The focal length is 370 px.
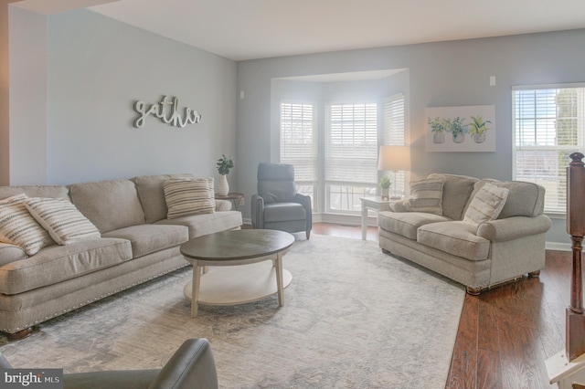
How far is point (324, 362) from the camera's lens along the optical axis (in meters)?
2.10

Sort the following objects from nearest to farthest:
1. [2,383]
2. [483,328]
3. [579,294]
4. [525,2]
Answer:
1. [2,383]
2. [579,294]
3. [483,328]
4. [525,2]

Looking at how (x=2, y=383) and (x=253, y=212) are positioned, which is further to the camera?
(x=253, y=212)

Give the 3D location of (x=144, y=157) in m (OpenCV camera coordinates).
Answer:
(-1.87, -0.47, 4.69)

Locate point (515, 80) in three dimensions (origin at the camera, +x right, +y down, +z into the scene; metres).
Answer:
(2.85, -1.46, 4.75)

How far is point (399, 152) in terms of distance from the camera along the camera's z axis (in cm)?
497

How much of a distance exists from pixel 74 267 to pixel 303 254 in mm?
2458

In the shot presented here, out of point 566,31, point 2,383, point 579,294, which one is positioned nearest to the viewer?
point 2,383

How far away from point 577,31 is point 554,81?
630mm

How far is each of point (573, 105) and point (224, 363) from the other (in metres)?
5.02

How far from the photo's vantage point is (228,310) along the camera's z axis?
2.82m

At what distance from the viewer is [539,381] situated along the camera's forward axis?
191 cm

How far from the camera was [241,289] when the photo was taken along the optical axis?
287 centimetres

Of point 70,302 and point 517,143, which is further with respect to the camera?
point 517,143

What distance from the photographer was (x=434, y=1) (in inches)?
145

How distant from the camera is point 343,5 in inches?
151

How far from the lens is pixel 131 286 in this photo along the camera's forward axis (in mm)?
3123

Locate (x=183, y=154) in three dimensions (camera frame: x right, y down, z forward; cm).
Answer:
(-156, -57, 531)

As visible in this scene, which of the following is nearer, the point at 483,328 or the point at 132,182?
the point at 483,328

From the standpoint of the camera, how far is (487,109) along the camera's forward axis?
4844 millimetres

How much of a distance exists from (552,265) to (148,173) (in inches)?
190

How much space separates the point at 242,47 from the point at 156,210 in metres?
2.79

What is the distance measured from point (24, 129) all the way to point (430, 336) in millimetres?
3698
